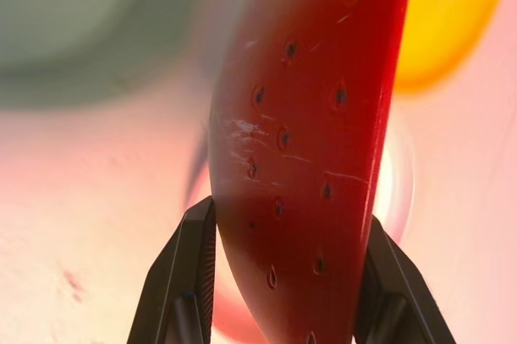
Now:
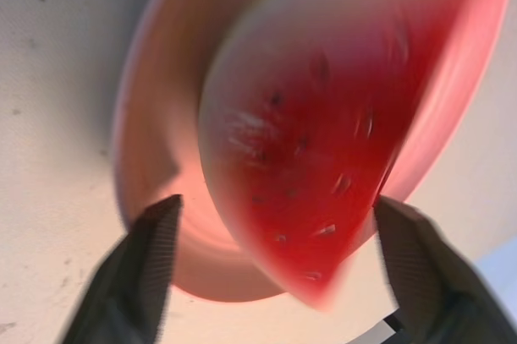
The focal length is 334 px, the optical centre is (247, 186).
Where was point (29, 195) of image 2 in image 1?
[126, 251]
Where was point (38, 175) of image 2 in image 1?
[134, 239]
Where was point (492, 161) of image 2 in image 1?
[460, 255]
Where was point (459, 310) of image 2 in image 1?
on the gripper
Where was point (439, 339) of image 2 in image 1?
on the gripper
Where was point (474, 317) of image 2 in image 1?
on the gripper
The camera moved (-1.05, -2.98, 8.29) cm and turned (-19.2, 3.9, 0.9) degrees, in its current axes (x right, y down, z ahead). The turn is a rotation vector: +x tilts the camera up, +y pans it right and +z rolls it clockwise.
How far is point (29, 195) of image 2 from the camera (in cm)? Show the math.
In image 1: (126, 251)
Lens distortion: small
With the camera's turn undone = (126, 251) rotated by (19.2, -3.9, -0.9) degrees = (101, 140)
Disparity in x = 101 - 29 = 72 px
Pixels from centre = 101 - 247 = -146 px
Depth = (focal length * move right - pixels from centre * move ahead) / disparity = (334 * (-1.05) - (-146) * 8.29) / 72 = (-350.7 - (-1210.34)) / 72 = 859.64 / 72 = 11.9 cm
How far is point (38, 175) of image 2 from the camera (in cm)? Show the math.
In image 1: (134, 239)
Lens distortion: small
With the camera's turn undone = (134, 239) rotated by (19.2, -3.9, -0.9) degrees = (108, 128)
Disparity in x = 108 - 38 = 70 px
Pixels from centre = 108 - 247 = -139 px
Depth = (focal length * move right - pixels from centre * move ahead) / disparity = (334 * (-1.05) - (-139) * 8.29) / 70 = (-350.7 - (-1152.31)) / 70 = 801.61 / 70 = 11.5 cm
